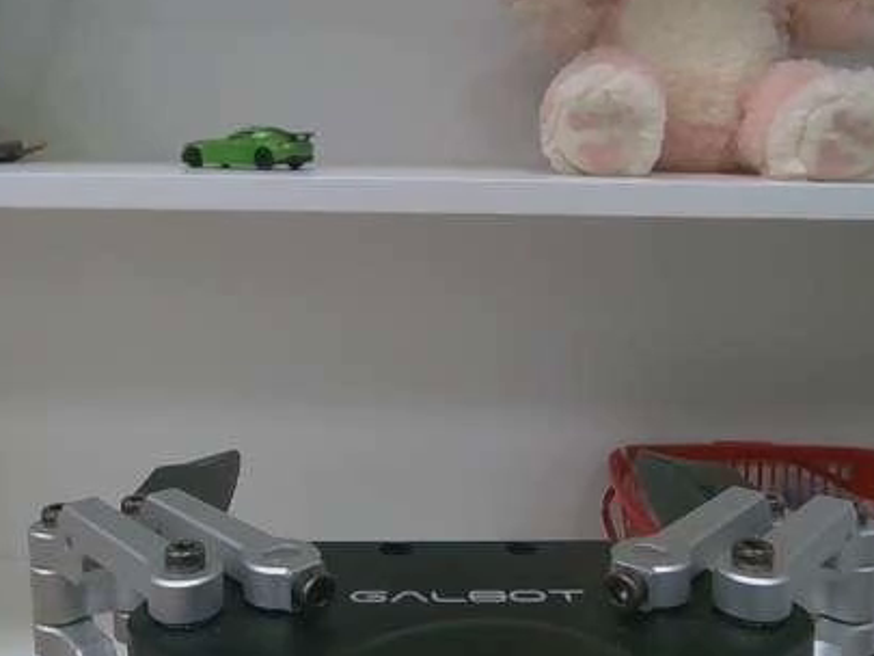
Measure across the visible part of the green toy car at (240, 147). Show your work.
Actual size: about 8.1 cm
Opposite edges: (182, 147), (313, 147)
Size in pixels = 313 - 182 = 131 px
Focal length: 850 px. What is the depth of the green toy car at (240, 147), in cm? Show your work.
Distance from the camera = focal length * actual size / size in pixels = 850 * 8.1 / 131 = 52.6 cm
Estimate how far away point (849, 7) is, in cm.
52.1
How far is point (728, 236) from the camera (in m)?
0.679
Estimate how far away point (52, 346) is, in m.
0.698
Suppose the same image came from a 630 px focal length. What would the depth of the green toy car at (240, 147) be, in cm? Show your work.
Distance from the camera = focal length * actual size / size in pixels = 630 * 8.1 / 131 = 39.0 cm
